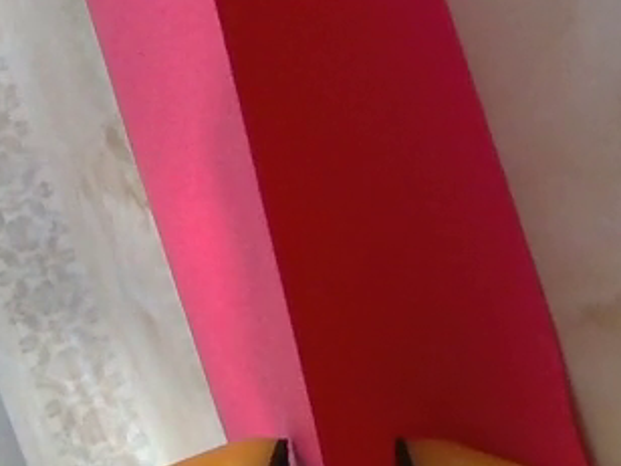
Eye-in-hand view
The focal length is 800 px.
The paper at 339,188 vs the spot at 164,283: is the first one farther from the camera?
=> No
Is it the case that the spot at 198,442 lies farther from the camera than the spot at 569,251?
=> Yes
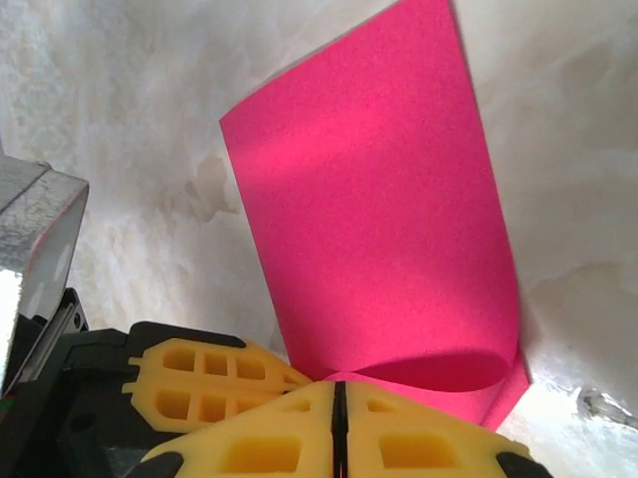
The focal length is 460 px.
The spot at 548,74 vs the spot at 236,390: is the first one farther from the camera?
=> No
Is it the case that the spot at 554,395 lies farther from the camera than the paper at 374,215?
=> No
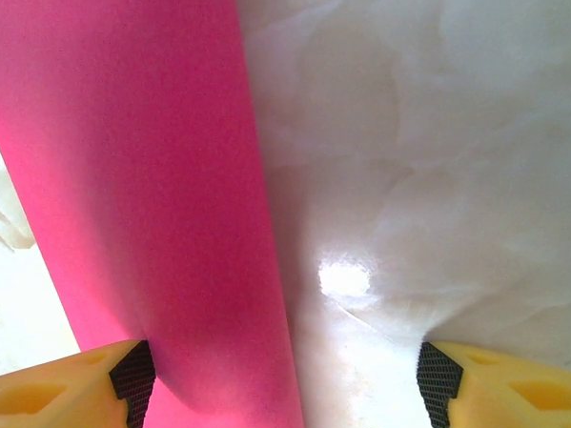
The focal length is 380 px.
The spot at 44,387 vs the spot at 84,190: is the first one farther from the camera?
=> No
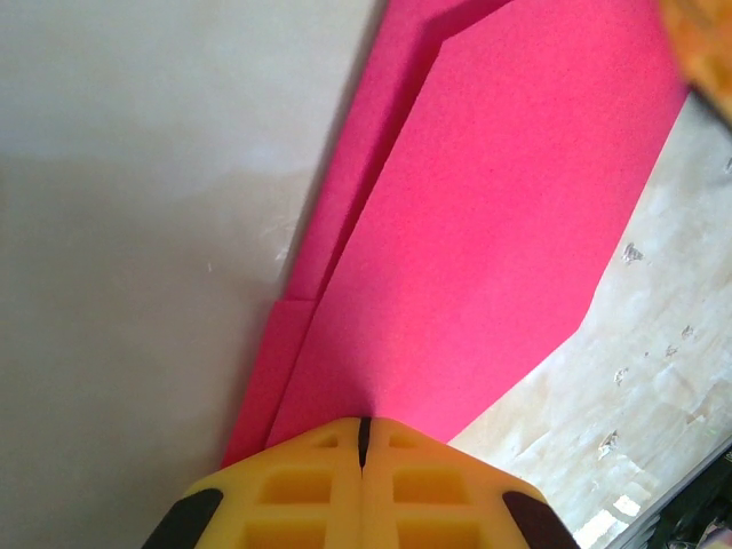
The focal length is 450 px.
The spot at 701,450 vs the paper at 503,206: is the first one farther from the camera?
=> Yes
